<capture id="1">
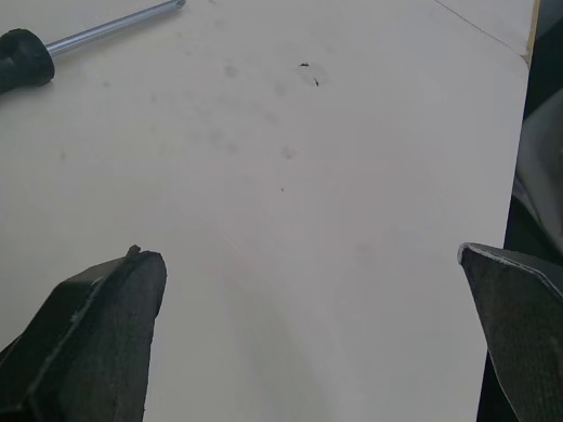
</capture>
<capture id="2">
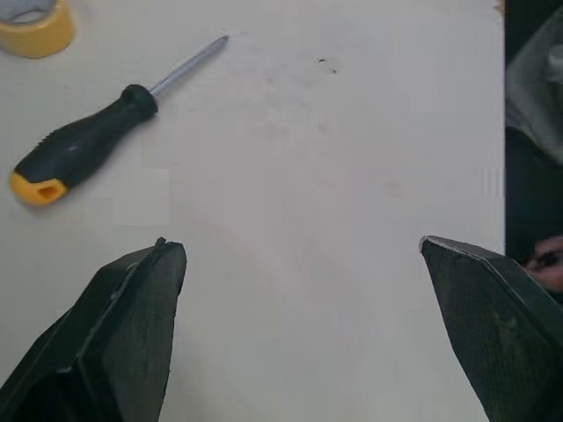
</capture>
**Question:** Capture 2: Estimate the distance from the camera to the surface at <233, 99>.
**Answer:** The depth of the surface at <233, 99> is 206 millimeters.

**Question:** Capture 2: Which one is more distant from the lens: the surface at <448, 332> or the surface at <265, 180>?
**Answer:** When the surface at <448, 332> and the surface at <265, 180> are compared by camera distance, the farther is the surface at <265, 180>.

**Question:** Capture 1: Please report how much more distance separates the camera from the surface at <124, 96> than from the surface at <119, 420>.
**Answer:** Compared with the surface at <119, 420>, the surface at <124, 96> is farther from the lens by 108 millimeters.

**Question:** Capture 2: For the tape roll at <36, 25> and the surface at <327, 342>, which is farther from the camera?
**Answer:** For the tape roll at <36, 25> versus the surface at <327, 342>, the deeper object is the tape roll at <36, 25>.

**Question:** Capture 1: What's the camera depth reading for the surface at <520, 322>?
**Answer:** The estimated depth of the surface at <520, 322> from the camera is 77 millimeters.

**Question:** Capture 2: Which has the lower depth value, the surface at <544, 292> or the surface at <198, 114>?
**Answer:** Looking at the surface at <544, 292> and the surface at <198, 114>, the camera sits closer to the surface at <544, 292>.

